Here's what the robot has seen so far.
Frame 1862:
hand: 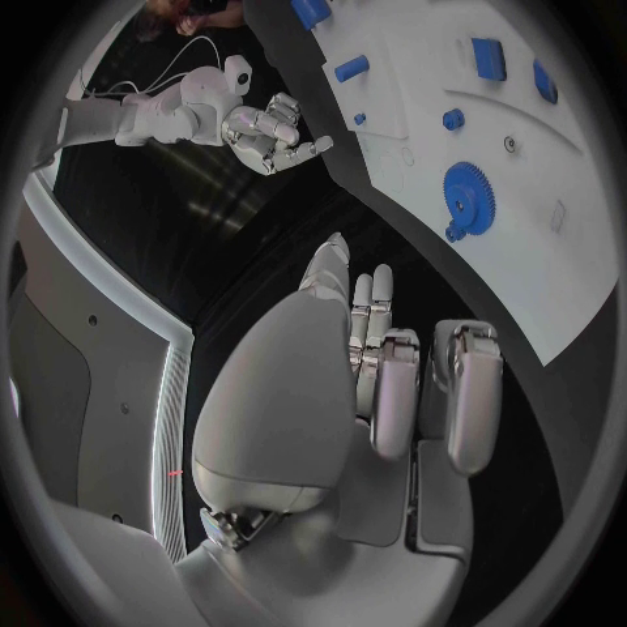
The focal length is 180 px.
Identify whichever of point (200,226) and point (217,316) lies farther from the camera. It would be point (217,316).
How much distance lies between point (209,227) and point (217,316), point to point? 58.3 cm
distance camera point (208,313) Estimated at 152.0 cm.
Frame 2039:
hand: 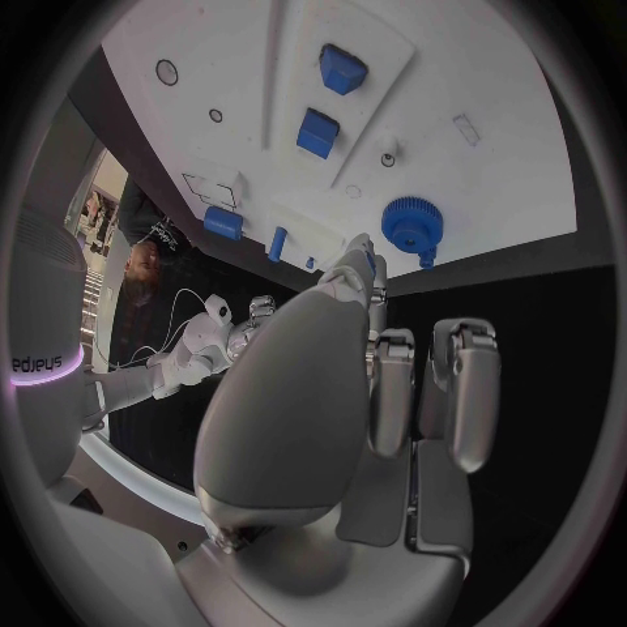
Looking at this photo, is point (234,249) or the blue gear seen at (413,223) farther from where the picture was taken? Point (234,249) is further.
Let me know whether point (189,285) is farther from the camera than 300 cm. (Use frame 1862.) No.
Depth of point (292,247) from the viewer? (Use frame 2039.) The camera is 28.0 cm from point (292,247).
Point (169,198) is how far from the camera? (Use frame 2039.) Its depth is about 26.0 cm.
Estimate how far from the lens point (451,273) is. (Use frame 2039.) Approximately 22.0 cm.
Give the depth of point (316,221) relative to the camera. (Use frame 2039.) It's 21.0 cm away.
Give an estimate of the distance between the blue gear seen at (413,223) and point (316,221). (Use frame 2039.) 11.7 cm or so.
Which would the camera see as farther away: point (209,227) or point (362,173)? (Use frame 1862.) Point (209,227) is further.
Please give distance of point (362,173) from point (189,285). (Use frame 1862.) It comes to 162.2 cm.
